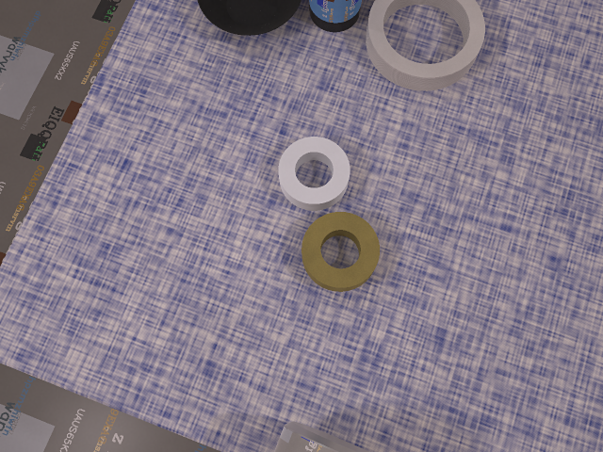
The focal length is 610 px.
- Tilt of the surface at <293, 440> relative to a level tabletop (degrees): 52
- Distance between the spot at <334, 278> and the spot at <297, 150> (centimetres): 11.3
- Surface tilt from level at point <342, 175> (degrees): 0
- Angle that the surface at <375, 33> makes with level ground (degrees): 1
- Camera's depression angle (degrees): 75
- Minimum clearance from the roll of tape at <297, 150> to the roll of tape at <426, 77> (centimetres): 8.5
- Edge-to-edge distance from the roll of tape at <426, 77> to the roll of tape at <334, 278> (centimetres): 13.3
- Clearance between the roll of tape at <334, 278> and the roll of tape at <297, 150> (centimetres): 1.0
